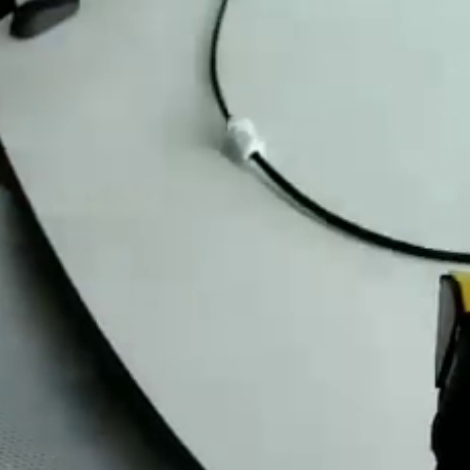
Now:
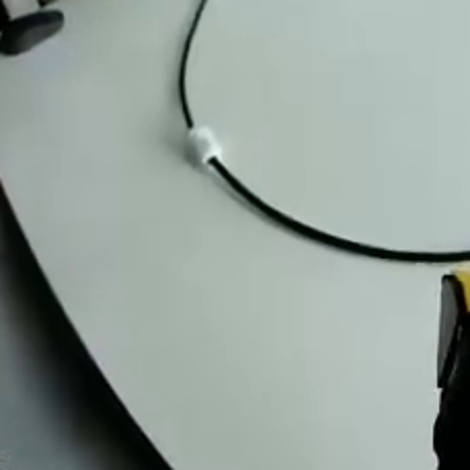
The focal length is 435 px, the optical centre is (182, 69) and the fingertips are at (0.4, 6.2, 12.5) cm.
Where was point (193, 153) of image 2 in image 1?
[233, 148]
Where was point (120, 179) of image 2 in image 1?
[149, 173]
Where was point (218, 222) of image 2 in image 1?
[260, 221]
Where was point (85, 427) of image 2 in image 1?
[107, 423]
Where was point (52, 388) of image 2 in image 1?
[73, 384]
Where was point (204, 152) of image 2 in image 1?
[245, 147]
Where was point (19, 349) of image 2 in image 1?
[37, 344]
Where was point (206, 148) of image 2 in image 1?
[247, 142]
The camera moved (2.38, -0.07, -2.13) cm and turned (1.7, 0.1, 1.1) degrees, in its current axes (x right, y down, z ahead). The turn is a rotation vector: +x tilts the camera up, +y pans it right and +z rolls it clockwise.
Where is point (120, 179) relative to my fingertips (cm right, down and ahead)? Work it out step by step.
In image 1: (149, 173)
Lens distortion: small
Without the rotation = (149, 173) rotated by (-1.7, -0.1, -1.1) degrees = (150, 187)
Disparity in x = 150 − 120 = 30 px
Pixels from centre = 150 − 182 = -32 px
Depth = (focal length × move right − pixels from centre × move ahead) / disparity = (435 × 2.38 − (-32) × (-2.13)) / 30 = (1035.3 − 68.16) / 30 = 967.14 / 30 = 32.2 cm
Right of the camera ≈ -4.8 cm
Down from the camera ≈ 8.4 cm
From the fingertips = (right, down, depth) − fingertips = (-4.8, 8.4, 32.2) − (0.4, 6.2, 12.5) = (-5.2, 2.2, 19.7) cm
Between the fingers? no
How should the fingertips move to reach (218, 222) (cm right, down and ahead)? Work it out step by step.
In image 1: (260, 221)
Lens distortion: small
Without the rotation = (260, 221) rotated by (-1.7, -0.1, -1.1) degrees = (263, 234)
Disparity in x = 263 − 218 = 45 px
Pixels from centre = 263 − 182 = 81 px
Depth = (focal length × move right − pixels from centre × move ahead) / disparity = (435 × 2.38 − 81 × (-2.13)) / 45 = (1035.3 − (-172.53)) / 45 = 1207.83 / 45 = 26.8 cm
Right of the camera ≈ 2.3 cm
Down from the camera ≈ 10.0 cm
From the fingertips = (right, down, depth) − fingertips = (2.3, 10.0, 26.8) − (0.4, 6.2, 12.5) = (1.9, 3.8, 14.3) cm
Between the fingers? no
